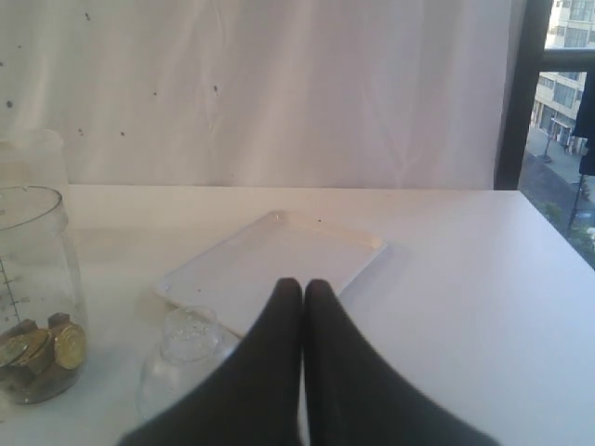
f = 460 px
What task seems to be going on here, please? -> Unclear; perhaps tabletop object handling
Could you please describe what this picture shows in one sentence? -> A dark gripper points over a white table holding a shallow white tray, a clear rounded object with a knob-like top, and a clear jar with brass-coloured pieces inside, with a pale panel behind and a street view at the right.
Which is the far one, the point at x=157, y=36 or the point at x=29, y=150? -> the point at x=157, y=36
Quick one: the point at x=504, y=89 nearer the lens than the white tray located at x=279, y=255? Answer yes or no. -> no
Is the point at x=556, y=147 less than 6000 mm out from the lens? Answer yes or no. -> yes
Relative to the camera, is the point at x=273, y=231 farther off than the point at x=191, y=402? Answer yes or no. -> yes
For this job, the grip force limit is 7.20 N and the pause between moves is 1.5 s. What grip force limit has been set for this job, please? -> 7.20 N
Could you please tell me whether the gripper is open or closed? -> Closed, or very nearly so
